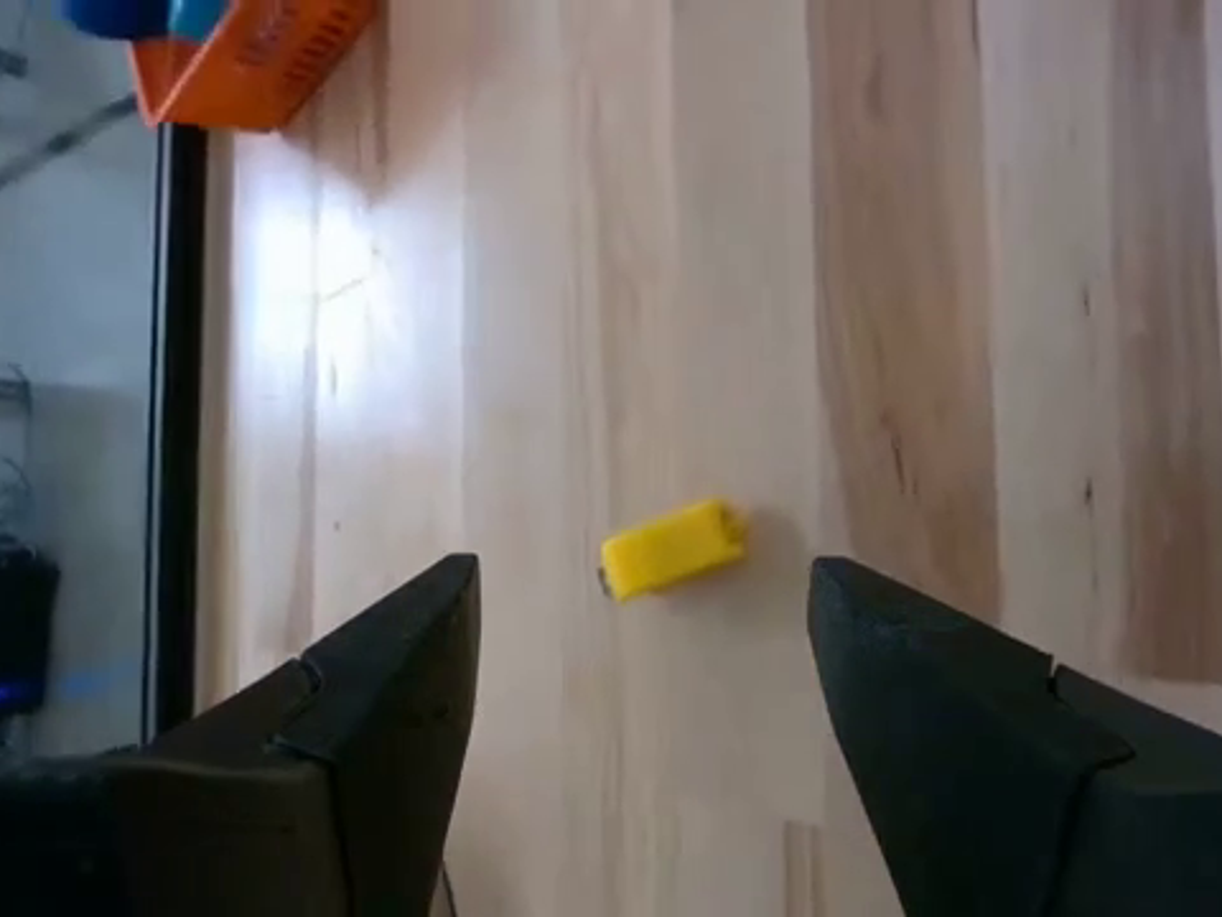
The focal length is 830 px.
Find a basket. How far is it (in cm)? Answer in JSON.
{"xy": [235, 80], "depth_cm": 34.3}
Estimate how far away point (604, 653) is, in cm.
26.3
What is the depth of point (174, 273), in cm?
41.6
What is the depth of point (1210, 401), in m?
0.17
